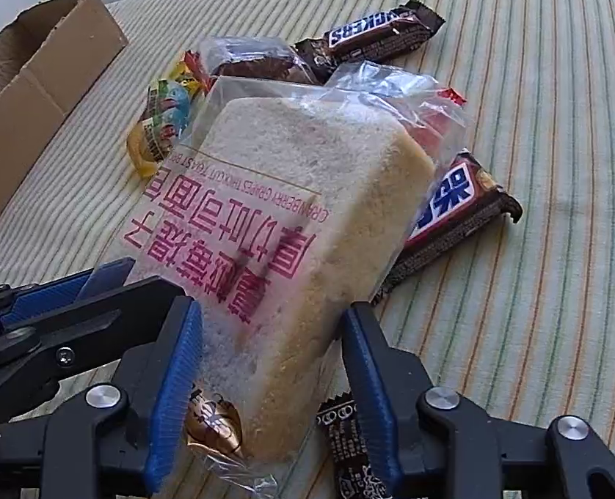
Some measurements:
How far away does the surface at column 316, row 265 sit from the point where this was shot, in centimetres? 10.8 cm
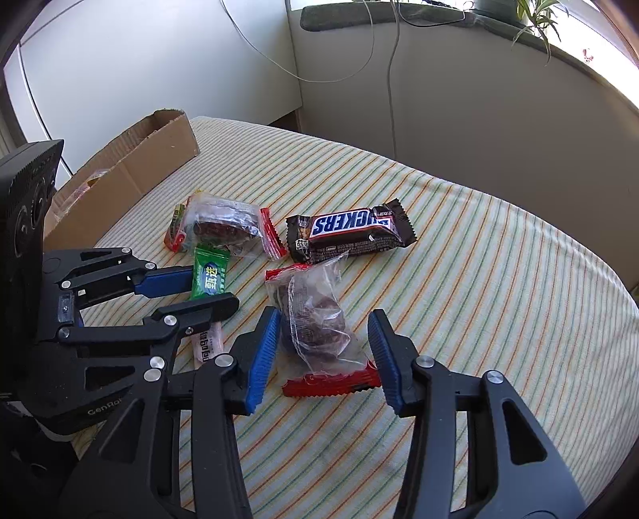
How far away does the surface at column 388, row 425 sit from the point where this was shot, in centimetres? 9.6 cm
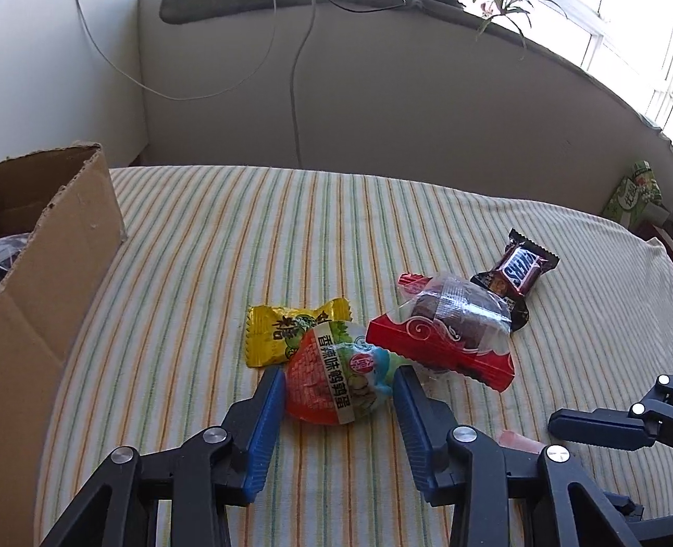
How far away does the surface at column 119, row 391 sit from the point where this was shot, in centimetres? 10.7 cm
